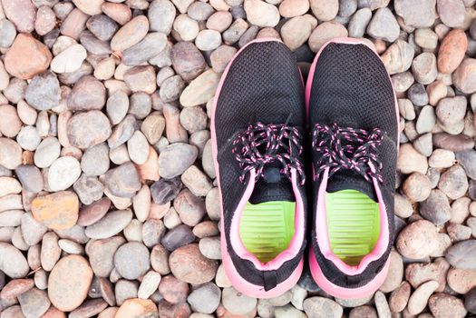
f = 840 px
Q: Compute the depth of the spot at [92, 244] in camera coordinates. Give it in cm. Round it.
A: ~92 centimetres
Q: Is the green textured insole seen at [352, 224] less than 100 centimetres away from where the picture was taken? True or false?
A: true
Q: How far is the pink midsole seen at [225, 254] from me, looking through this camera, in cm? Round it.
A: ~86 centimetres
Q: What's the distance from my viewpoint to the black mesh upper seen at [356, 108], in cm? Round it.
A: ~90 centimetres
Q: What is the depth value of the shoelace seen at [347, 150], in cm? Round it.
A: ~86 centimetres
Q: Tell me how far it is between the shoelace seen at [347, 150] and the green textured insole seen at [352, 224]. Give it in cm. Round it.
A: ~8 centimetres
